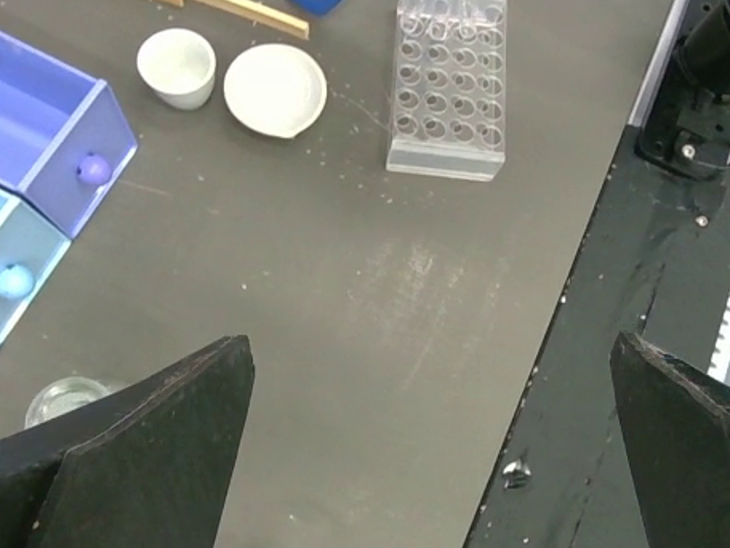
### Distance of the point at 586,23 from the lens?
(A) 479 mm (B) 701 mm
A

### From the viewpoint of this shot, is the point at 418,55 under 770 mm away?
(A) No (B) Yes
B

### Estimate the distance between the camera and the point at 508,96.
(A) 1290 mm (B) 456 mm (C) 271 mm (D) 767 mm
B

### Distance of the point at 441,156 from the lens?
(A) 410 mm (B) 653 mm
A

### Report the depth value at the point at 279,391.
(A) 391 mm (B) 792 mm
A

